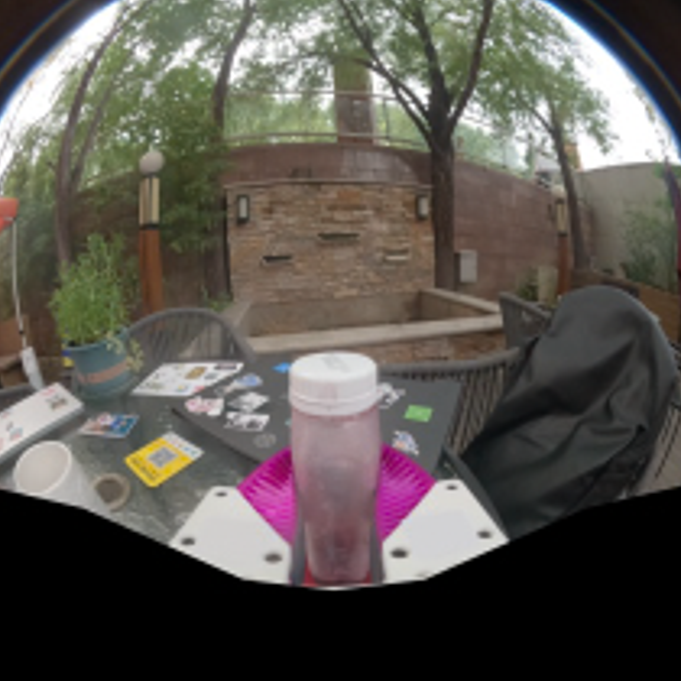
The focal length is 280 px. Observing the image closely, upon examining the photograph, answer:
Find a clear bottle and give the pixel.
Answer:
(335, 465)

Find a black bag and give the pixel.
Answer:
[582,400]

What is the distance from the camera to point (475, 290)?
3.920 m

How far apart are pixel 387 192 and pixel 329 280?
140.6 cm

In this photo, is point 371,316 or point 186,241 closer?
point 186,241

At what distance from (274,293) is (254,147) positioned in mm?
1905

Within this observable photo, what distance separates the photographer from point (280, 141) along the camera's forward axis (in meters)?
2.811

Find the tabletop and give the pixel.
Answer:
(419, 426)

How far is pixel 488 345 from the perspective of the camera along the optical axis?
7.858 feet

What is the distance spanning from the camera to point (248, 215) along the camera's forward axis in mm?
3010

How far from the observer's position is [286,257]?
329.2cm

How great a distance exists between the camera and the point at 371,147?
3.072 meters

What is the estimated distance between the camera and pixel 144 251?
2034mm

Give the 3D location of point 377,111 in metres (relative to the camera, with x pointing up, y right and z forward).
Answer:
(3.118, 0.530, 2.894)

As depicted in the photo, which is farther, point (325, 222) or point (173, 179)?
point (325, 222)

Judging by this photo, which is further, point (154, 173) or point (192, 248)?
point (192, 248)

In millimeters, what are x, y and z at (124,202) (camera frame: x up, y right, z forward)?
(1456, -2304, 2059)

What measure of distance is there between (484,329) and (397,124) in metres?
2.997

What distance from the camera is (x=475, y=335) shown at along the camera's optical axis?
7.729 feet

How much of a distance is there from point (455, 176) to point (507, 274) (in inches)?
69.92

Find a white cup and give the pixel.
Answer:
(43,471)
